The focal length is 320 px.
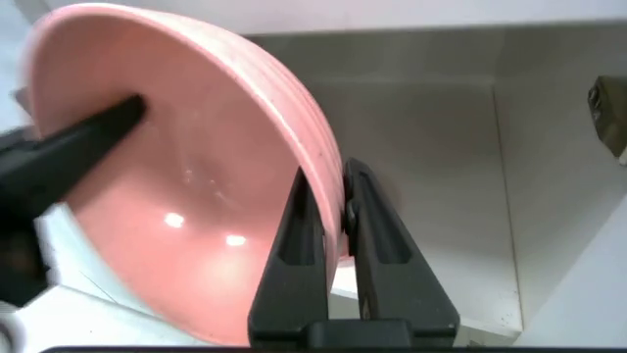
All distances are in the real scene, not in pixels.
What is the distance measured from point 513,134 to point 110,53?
1.683 ft

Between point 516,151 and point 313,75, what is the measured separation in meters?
0.444

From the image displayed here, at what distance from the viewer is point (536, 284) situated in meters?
0.301

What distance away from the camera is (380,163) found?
50.1 cm

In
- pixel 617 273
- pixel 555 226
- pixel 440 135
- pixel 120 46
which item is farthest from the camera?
pixel 440 135

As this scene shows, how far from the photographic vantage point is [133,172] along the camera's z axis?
172 mm

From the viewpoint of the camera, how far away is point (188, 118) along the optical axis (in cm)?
16.2

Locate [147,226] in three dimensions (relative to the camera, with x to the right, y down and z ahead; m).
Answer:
(-0.088, 0.027, 0.173)

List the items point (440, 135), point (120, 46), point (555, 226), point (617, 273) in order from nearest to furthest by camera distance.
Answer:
point (120, 46) < point (617, 273) < point (555, 226) < point (440, 135)

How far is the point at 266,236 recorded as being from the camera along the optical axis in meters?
0.165

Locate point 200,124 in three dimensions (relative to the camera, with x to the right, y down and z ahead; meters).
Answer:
(-0.055, -0.027, 0.162)

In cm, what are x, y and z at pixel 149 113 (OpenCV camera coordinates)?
(-8.2, -3.3, 16.2)

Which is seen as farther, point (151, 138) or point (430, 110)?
point (430, 110)

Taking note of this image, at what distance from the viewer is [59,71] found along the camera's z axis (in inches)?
4.99

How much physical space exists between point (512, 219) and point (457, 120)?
217 mm

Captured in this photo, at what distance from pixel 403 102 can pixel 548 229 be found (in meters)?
0.364

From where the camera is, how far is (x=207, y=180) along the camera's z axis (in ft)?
0.569

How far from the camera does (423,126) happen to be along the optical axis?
547mm

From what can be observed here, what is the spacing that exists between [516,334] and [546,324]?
43 millimetres

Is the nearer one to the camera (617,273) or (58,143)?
(58,143)

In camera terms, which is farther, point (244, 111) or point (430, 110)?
point (430, 110)

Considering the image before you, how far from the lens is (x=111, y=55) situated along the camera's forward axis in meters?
0.130

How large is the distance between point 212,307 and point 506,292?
308mm
